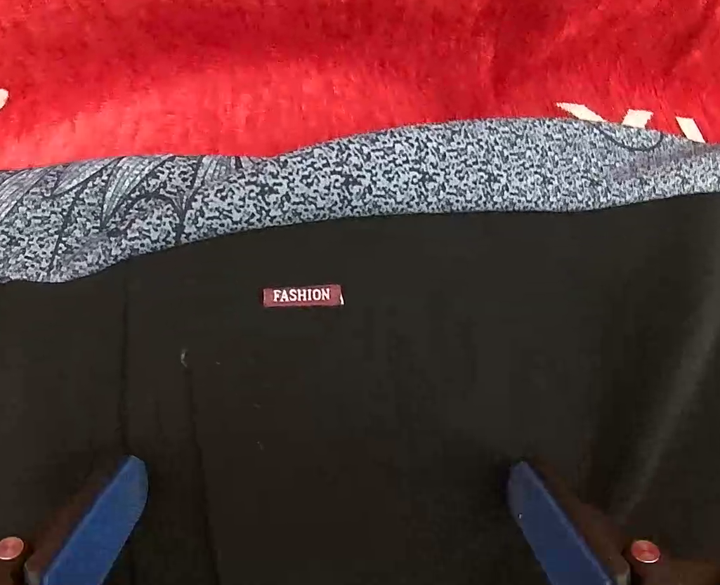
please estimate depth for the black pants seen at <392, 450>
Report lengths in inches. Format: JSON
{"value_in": 4.5}
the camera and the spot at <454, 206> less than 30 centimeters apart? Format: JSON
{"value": true}
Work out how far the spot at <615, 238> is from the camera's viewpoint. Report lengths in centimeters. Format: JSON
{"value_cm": 14.6}
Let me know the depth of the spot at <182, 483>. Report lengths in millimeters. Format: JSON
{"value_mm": 106}
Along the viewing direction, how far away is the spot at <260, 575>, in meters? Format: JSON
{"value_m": 0.099}
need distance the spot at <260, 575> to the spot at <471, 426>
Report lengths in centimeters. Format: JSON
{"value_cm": 7.4}
